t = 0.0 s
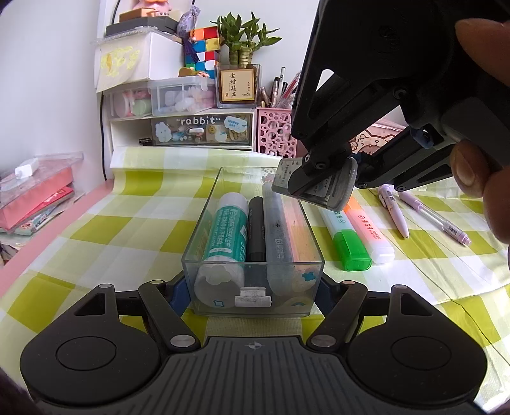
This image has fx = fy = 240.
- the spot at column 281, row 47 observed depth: 365 mm
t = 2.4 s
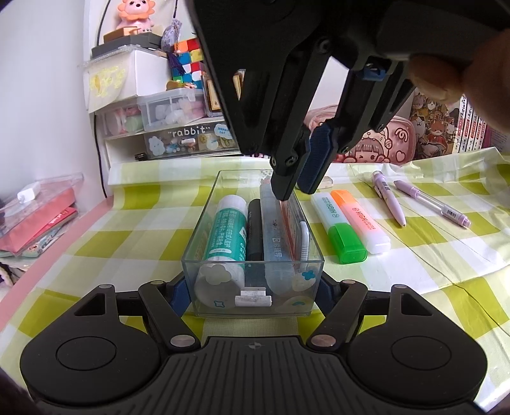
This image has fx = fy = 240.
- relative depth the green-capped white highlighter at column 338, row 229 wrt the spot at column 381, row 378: 152 mm
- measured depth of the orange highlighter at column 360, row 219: 205 mm
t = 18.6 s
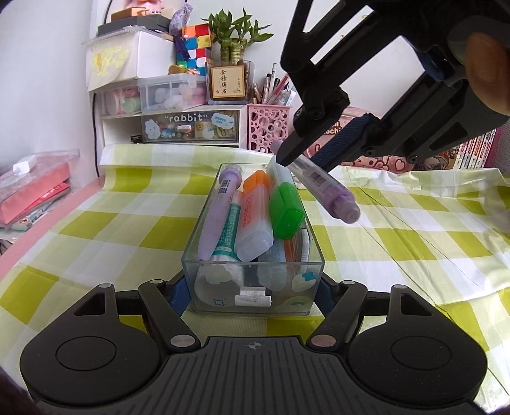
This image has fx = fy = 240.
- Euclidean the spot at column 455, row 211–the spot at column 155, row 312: 396 mm
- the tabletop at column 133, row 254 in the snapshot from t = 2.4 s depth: 203 mm
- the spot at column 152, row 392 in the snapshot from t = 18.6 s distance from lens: 39 mm
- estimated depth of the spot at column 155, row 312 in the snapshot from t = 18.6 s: 71 mm
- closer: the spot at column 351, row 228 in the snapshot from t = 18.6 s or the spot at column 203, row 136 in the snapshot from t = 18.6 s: the spot at column 351, row 228 in the snapshot from t = 18.6 s
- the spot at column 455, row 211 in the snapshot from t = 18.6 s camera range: 269 mm
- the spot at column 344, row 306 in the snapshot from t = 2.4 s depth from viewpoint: 76 mm
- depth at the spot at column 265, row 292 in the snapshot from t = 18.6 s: 117 mm
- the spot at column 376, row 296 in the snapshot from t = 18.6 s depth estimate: 86 mm
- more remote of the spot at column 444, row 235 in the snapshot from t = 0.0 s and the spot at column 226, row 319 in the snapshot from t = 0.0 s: the spot at column 444, row 235 in the snapshot from t = 0.0 s
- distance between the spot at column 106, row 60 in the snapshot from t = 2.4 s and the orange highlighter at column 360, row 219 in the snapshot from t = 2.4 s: 367 mm
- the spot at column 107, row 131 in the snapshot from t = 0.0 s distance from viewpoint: 303 mm
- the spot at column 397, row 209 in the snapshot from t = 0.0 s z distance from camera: 244 mm
